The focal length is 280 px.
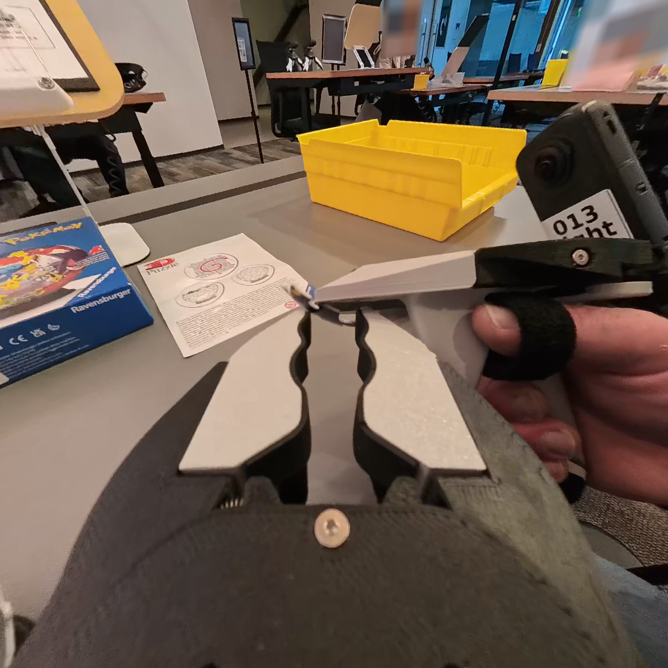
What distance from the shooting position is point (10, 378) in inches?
8.83

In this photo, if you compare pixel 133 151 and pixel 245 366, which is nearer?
pixel 245 366

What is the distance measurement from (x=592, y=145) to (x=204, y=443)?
0.706 feet

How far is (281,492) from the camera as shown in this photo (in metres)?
0.164

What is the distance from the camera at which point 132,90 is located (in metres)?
1.432

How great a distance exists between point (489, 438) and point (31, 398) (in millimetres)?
312

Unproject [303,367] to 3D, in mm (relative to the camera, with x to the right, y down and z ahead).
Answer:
(-11, 12, 102)

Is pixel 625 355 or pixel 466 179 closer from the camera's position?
pixel 625 355

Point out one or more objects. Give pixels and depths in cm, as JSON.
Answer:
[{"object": "blue puzzle box", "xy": [68, 300], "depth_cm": 22.8}, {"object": "instruction sheet", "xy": [224, 293], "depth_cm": 31.1}, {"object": "yellow bin", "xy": [408, 177], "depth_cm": 36.1}, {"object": "grey table", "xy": [90, 415], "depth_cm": 20.5}]

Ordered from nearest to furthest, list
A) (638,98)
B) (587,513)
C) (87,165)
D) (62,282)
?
(62,282), (587,513), (638,98), (87,165)

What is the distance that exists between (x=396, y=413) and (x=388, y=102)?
3.648 meters

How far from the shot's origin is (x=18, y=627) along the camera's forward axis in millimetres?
122

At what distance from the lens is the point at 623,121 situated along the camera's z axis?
1.160m

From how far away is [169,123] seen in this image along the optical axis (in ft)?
12.174

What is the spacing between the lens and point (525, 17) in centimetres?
417.3

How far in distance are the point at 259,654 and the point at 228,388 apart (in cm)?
5.7

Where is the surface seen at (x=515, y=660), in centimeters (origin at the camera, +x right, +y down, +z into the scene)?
(2.4, 4.2, 3.6)

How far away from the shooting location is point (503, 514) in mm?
54
